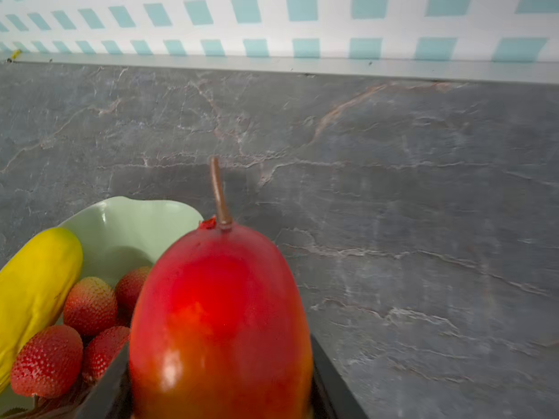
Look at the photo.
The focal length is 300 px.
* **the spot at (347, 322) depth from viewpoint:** 23.8 cm.
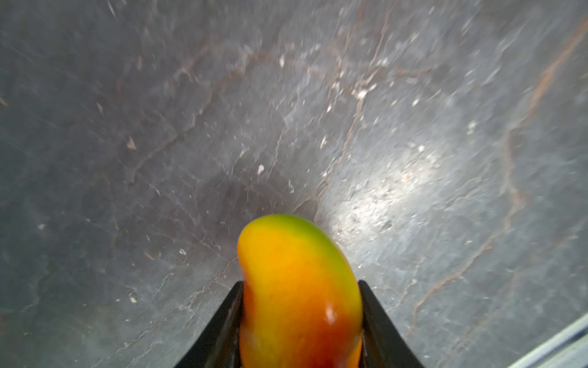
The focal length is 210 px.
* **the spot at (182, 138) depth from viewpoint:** 12.0 cm.
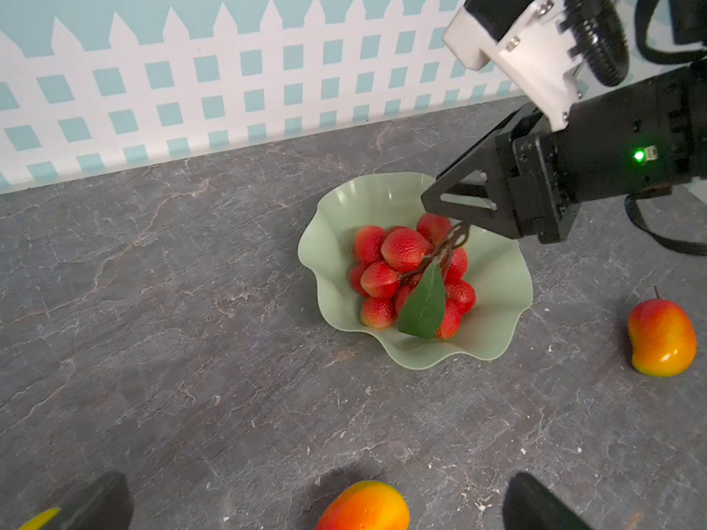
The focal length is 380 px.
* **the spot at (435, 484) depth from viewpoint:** 32.3 cm.
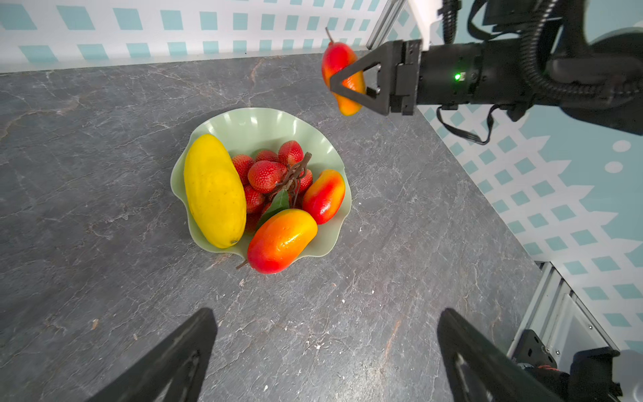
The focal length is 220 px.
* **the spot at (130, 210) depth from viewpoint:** 27.9 cm.
